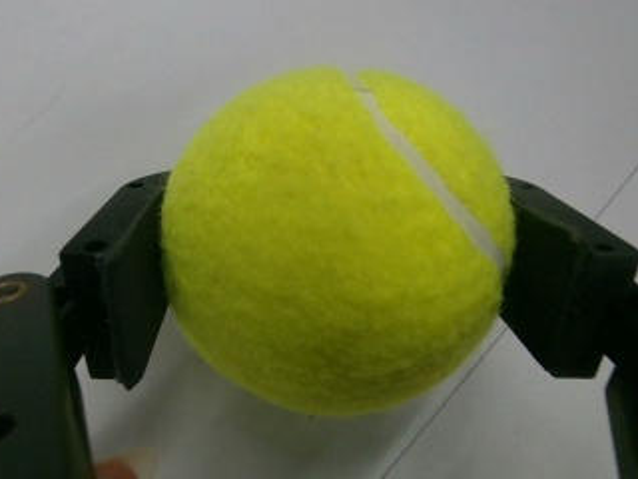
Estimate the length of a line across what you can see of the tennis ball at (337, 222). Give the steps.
Physical size ≈ 5.1 cm
Edge pixels: (337, 70), (337, 414)
Size in pixels = 414 − 70 = 344 px
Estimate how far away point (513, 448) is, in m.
0.11
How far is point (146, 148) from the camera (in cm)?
12.9
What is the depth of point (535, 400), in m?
0.12
